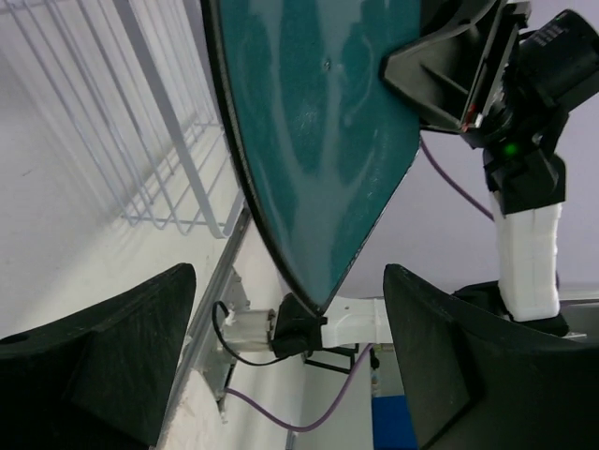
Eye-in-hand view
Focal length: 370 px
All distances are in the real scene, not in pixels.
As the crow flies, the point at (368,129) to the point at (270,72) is 8.7 centimetres.
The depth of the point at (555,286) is 45.1 centimetres.
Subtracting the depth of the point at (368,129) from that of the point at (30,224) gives 7.8 centimetres.
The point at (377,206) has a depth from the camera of 20.5 centimetres.
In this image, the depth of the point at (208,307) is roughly 54.1 centimetres.
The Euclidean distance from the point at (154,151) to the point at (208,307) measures 23.6 centimetres.
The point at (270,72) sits 11.7 centimetres from the camera.
